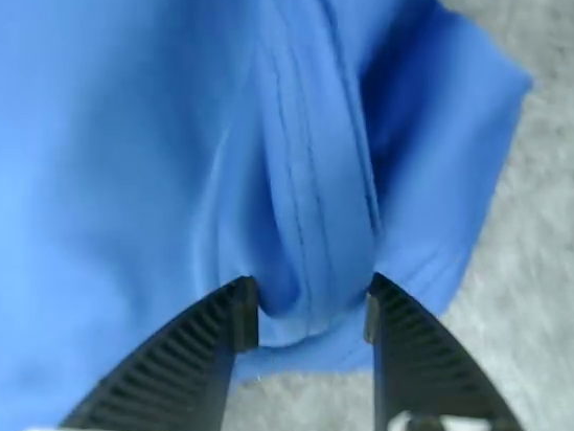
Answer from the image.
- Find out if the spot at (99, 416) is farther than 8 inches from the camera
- No.
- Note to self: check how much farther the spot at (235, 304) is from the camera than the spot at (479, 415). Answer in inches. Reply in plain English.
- By about 1.5 inches.
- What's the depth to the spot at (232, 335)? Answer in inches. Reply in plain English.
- Looks like 4.7 inches.
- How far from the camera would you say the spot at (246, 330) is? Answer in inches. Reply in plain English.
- It's 4.9 inches away.
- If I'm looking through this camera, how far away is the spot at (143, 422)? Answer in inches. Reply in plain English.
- The camera is 3.3 inches from the spot at (143, 422).
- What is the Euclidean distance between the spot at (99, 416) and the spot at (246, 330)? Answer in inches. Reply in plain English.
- approx 1.8 inches
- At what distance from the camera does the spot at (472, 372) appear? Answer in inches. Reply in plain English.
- That's 3.6 inches.
